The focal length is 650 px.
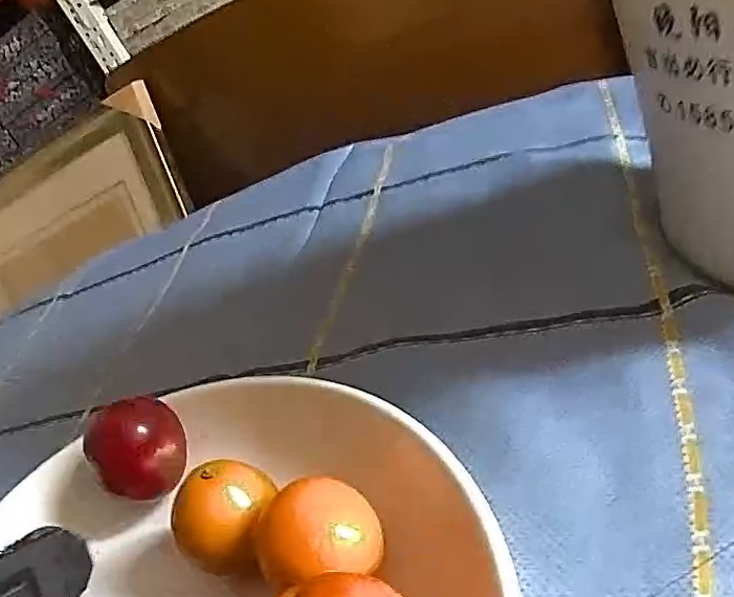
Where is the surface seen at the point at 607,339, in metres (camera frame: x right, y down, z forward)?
(0.091, 0.012, 0.233)

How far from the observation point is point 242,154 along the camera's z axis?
1088 mm

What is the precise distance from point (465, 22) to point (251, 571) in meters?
0.91

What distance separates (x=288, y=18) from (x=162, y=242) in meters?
0.61

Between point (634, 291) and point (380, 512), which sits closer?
point (380, 512)

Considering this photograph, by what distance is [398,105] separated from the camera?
3.289 ft

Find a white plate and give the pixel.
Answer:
(480, 566)

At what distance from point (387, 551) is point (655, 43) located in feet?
0.64

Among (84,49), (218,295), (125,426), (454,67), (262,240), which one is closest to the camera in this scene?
(125,426)

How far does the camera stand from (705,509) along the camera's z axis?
6.32 inches

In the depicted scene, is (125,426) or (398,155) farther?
(398,155)

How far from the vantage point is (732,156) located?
19.9 centimetres

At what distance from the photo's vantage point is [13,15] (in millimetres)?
1176

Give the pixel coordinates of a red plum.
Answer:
(134, 447)

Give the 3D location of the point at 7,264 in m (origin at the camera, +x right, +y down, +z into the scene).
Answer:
(-0.750, -0.114, 1.229)

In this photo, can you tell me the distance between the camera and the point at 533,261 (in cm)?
29.2

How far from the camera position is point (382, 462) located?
0.19m

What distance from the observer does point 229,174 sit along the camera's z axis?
3.633 ft

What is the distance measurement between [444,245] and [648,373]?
14.6cm
